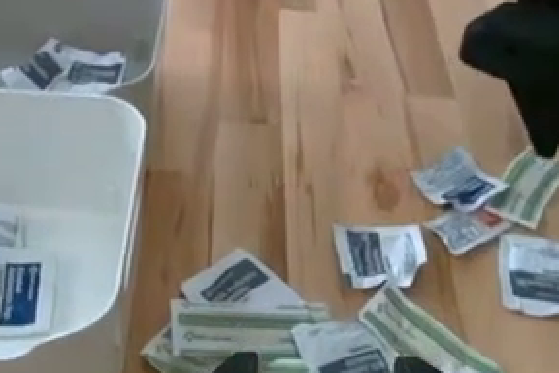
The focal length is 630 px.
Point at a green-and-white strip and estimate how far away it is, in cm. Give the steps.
Pixel: (534, 173)
Opposite edges: (504, 172), (549, 199)
Size in the image = √((549 − 504)² + (199 − 172)²) = 52 px
Physical size ≈ 3.4 cm
Distance from the camera = focal length × physical size / size in the image = 630 × 3.4 / 52 = 41.2 cm
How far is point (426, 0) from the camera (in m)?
0.543
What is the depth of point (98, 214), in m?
0.361
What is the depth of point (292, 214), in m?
0.386
